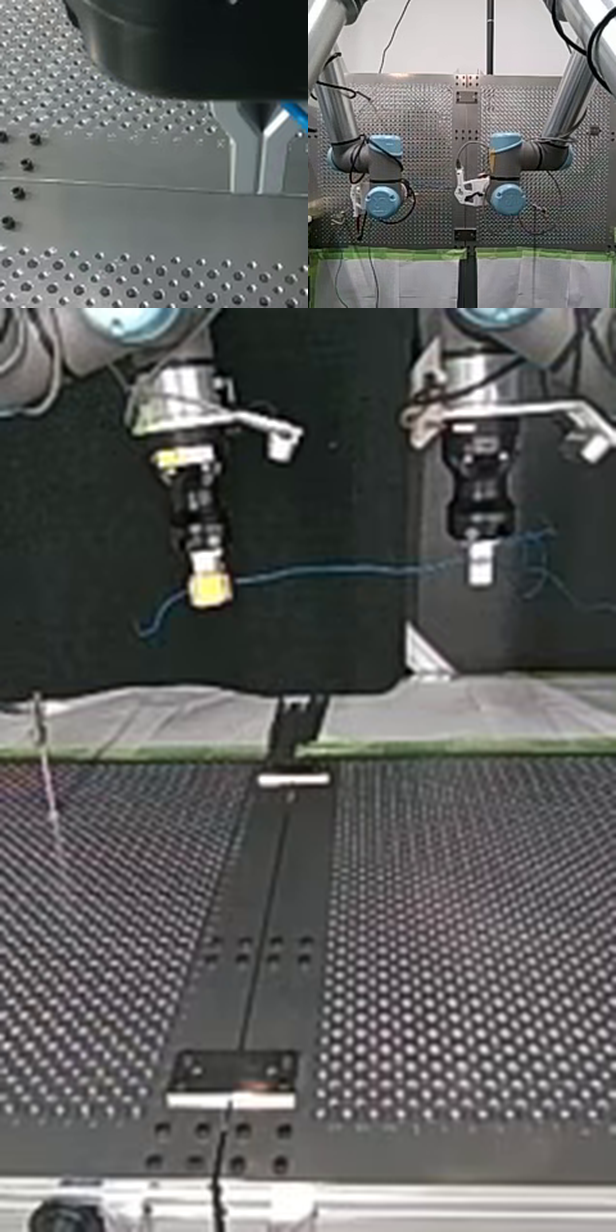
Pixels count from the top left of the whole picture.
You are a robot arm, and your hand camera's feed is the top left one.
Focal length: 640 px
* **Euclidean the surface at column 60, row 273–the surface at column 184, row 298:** 10 centimeters.
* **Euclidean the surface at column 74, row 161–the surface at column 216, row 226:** 14 centimeters.
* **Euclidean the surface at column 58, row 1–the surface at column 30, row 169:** 24 centimeters.
